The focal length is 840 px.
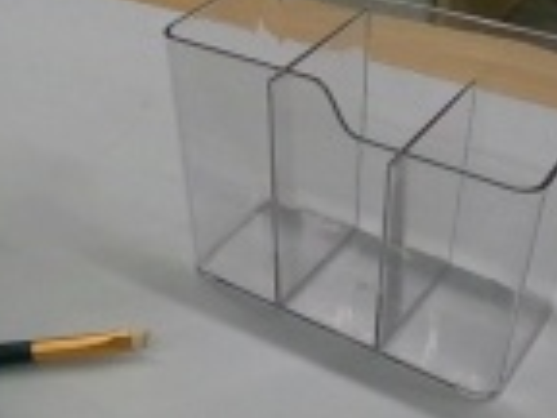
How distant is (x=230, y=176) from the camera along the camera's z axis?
0.287 metres

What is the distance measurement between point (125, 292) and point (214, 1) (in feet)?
0.372

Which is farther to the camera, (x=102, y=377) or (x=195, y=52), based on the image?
(x=102, y=377)

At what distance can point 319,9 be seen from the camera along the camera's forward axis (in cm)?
29.8

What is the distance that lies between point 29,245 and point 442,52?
18.2 cm

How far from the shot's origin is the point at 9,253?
34.3 centimetres

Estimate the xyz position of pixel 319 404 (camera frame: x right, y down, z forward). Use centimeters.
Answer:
(1.3, 6.5, 27.4)

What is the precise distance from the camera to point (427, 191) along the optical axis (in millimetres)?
241

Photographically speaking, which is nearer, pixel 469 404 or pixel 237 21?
pixel 469 404

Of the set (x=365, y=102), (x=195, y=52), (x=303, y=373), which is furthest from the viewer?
(x=365, y=102)

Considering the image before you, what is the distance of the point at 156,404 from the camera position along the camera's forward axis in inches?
10.85

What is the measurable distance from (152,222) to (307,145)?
0.118m

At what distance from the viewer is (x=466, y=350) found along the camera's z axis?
0.871 feet

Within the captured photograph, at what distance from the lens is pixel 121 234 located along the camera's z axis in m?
0.350

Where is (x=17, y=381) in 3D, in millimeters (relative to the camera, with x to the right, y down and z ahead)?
(-91, 60, 286)

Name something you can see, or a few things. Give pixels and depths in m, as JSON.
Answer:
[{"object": "organizer", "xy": [384, 172], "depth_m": 0.246}]

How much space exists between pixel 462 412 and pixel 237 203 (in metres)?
0.102

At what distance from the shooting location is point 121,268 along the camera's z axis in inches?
13.07
